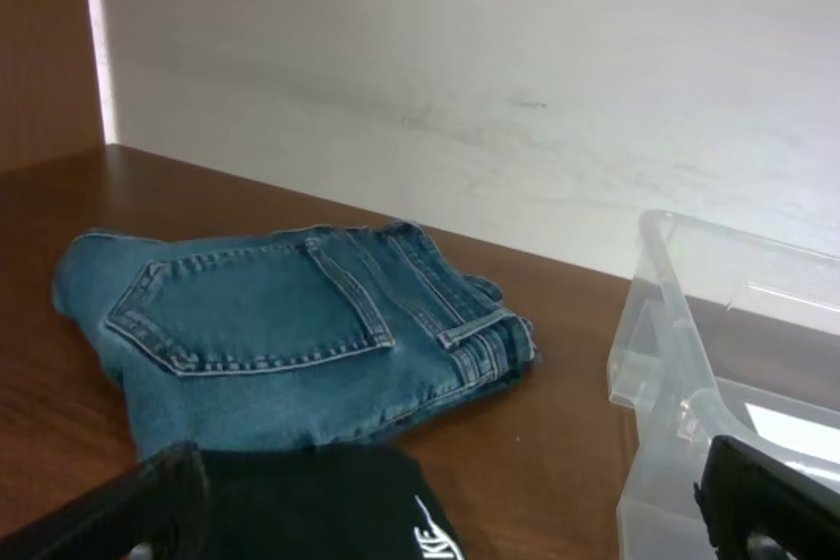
What three-part shift, in the hand's frame, reaches the black garment at (323, 507) (centimetres)? No need to be exact. Write numbers in words. six centimetres to the left, thirteen centimetres down, ten centimetres forward
How far does the arm still need to advance before the fingertips are even with the jeans at (289, 339) (centimetres)? No need to be exact. Write numbers in words. nineteen centimetres
teleop check: sideways distance from claw to the jeans at (289, 339) (centimetres)? No need to be exact. Write numbers in words. ten centimetres to the left
